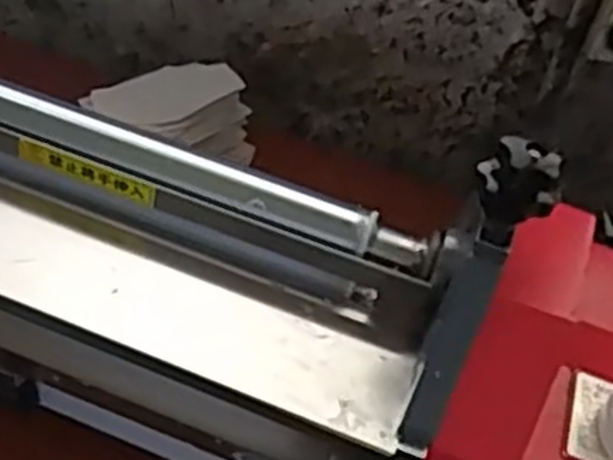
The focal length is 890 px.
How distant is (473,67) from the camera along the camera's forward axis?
3.281 ft

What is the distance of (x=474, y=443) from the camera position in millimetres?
532

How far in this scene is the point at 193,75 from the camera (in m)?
0.859

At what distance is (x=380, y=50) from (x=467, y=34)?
3.71 inches

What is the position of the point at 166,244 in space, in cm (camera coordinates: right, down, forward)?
(-9.9, 1.0, 62.2)

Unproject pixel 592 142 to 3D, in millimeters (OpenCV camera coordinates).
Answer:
(304, -94, 1026)

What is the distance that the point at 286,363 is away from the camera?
21.86 inches

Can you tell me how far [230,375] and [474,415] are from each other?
145mm

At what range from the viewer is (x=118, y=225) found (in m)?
0.624

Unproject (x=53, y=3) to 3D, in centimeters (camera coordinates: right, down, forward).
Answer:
(-31.3, -27.9, 108.0)

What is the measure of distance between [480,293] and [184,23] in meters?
0.642

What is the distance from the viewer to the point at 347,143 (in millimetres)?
1108

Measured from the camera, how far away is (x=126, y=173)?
58.6 centimetres

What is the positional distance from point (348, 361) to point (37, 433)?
280 mm

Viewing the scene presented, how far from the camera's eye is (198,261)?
24.58 inches

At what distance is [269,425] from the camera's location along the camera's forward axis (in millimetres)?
550

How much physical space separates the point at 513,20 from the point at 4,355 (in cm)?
62.8

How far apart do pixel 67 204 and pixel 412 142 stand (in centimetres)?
55.7
